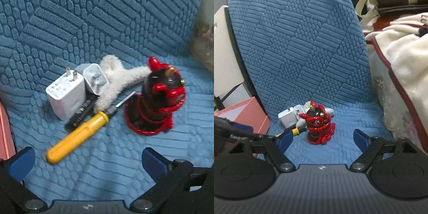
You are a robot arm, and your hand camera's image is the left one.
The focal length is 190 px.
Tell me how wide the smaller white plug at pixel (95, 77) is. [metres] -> Best guess: 0.03 metres.
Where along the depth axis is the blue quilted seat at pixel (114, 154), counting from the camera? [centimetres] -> Estimated at 23 centimetres.
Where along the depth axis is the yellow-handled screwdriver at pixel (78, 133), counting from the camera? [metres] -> Its depth is about 0.23 metres.
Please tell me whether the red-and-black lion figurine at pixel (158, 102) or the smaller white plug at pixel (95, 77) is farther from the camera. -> I think the smaller white plug.
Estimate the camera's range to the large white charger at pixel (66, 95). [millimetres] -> 231 millimetres.
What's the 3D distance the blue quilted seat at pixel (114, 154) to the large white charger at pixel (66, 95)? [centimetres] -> They're about 10 centimetres apart.
